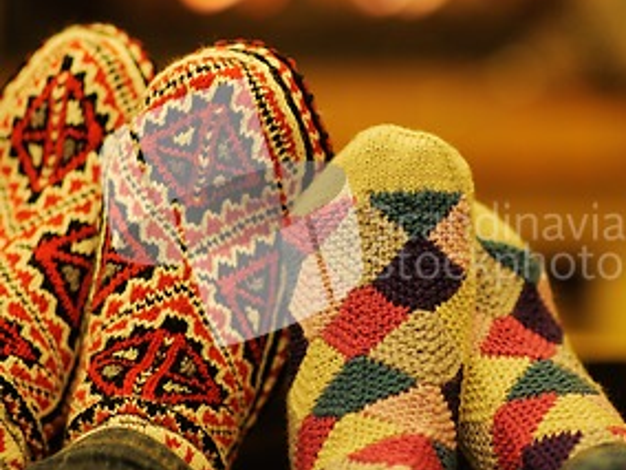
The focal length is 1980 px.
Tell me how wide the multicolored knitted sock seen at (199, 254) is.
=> about 0.098 m
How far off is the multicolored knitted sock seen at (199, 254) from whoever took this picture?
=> about 1.082 m
